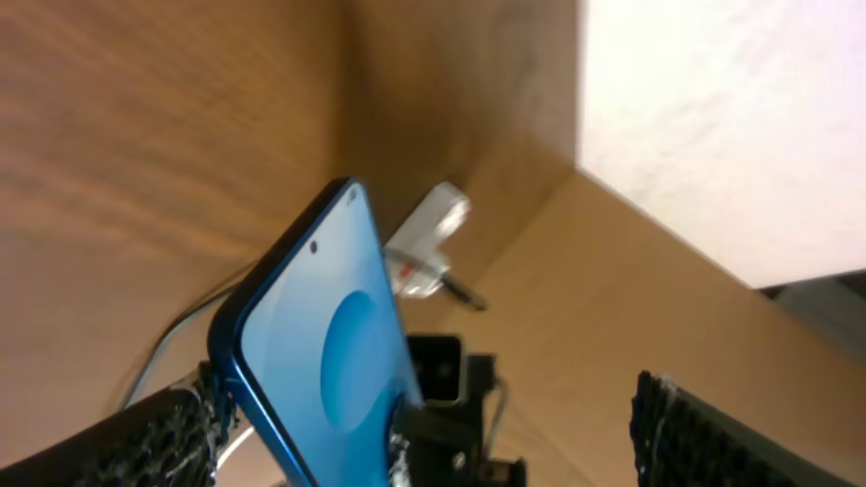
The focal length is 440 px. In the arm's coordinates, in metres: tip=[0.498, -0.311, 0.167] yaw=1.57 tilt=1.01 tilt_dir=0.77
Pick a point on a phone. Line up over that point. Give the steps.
Phone: at (307, 349)
Where the gripper would land: (305, 275)
Gap right in the image ≈ -0.012 m
Gap up in the image ≈ -0.011 m
Image right, in the arm's axes = (cos(yaw), sin(yaw)) = (cos(1.57), sin(1.57)) = (0.001, 1.000)
Image up, in the arm's axes = (-sin(yaw), cos(yaw)) = (-1.000, 0.001)
Move = gap right × image right + gap up × image up = -0.012 × (0.001, 1.000) + (-0.011) × (-1.000, 0.001) = (0.011, -0.012) m
New position = tip + move = (0.498, -0.311) + (0.011, -0.012) = (0.509, -0.323) m
Distance to move = √(0.011² + (-0.012)²) = 0.016 m
Lined up before moving (within 0.02 m)? 0.016 < 0.02, so yes
